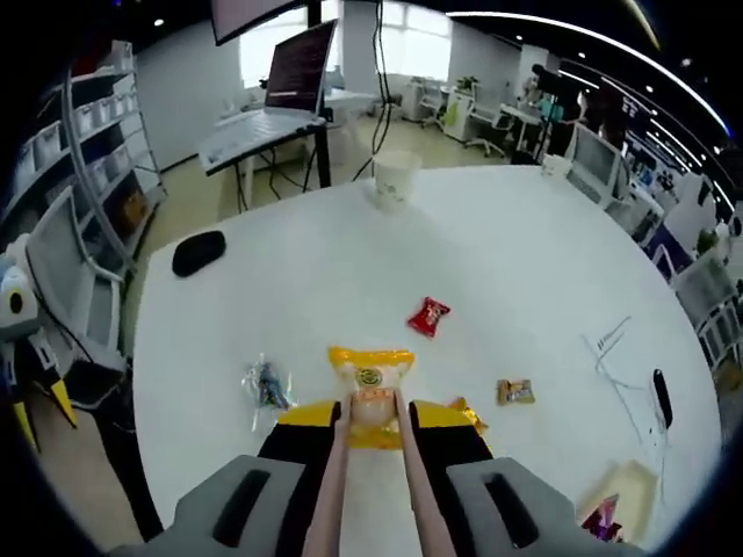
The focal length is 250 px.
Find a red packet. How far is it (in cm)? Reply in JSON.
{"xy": [428, 315], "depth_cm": 25.3}
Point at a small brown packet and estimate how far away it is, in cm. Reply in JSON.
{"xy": [514, 391], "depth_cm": 20.1}
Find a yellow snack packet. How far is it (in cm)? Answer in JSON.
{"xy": [369, 374], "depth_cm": 13.5}
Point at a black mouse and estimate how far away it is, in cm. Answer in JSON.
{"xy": [199, 252], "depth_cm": 29.7}
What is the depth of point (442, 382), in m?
0.218
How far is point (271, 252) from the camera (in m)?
0.324
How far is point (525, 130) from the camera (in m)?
2.331
